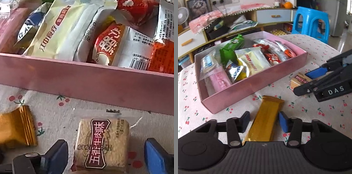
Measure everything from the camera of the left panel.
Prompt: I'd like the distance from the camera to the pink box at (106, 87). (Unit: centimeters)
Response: 17.3

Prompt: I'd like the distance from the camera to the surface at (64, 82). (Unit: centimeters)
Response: 18.5

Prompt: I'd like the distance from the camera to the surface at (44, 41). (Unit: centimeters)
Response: 19.9

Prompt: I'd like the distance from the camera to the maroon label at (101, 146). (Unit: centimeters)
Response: 13.2

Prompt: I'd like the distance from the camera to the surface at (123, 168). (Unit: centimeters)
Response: 12.3

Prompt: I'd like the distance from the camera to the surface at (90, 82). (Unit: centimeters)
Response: 17.3

